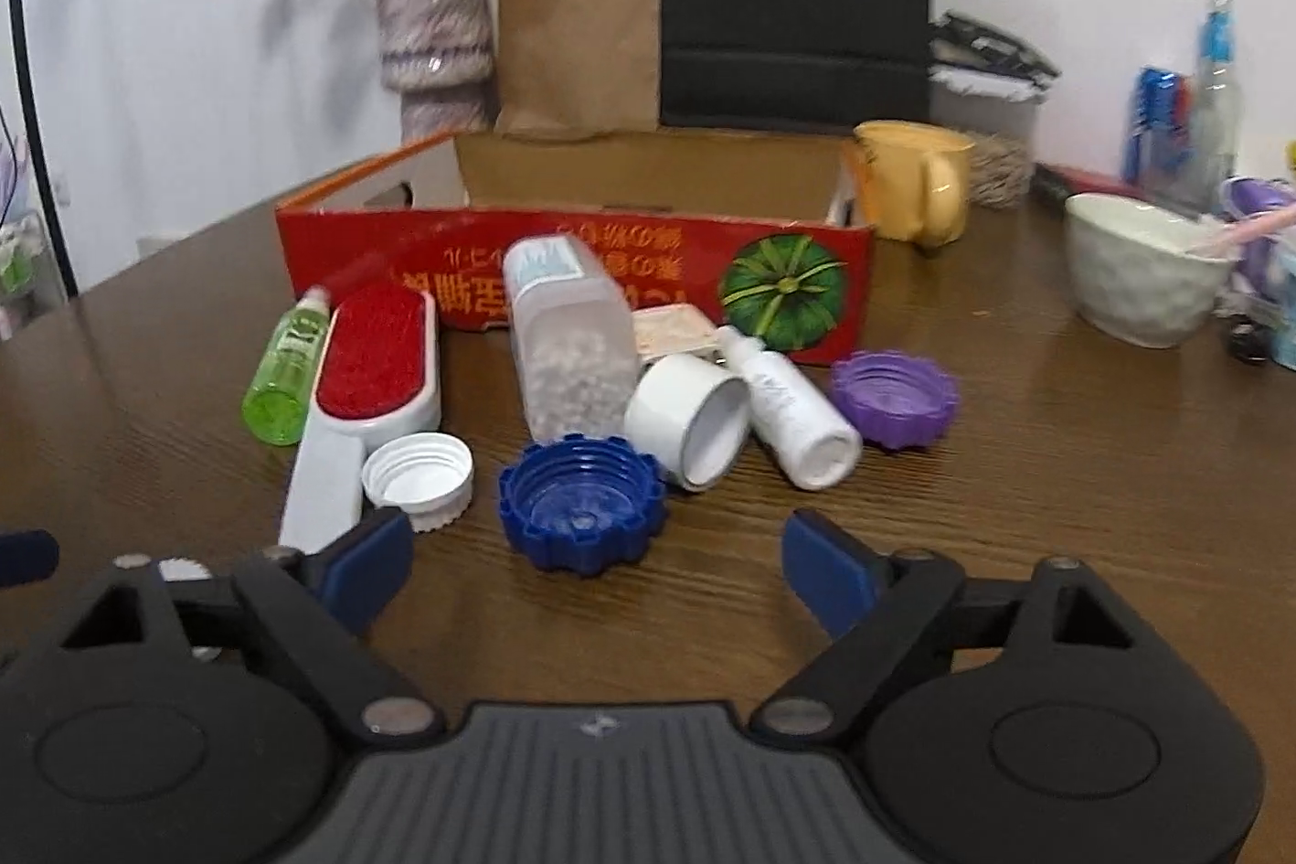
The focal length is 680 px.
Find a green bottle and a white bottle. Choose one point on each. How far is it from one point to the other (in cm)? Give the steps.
Green bottle: pixel (277, 404), depth ≈ 27.0 cm
White bottle: pixel (815, 445), depth ≈ 23.0 cm
Offset across the image ≈ 21.5 cm
Depth offset = 27.0 - 23.0 = 4.0 cm
Straight-line distance = √(offset across the image² + depth offset²) = √(21.5² + 4.0²) = 21.9 cm
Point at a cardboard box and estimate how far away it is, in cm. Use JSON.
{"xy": [738, 227], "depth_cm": 29.6}
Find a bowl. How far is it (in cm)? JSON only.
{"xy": [1135, 280], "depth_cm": 29.8}
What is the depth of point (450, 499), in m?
0.228
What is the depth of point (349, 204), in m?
0.432
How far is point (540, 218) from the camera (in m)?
0.321
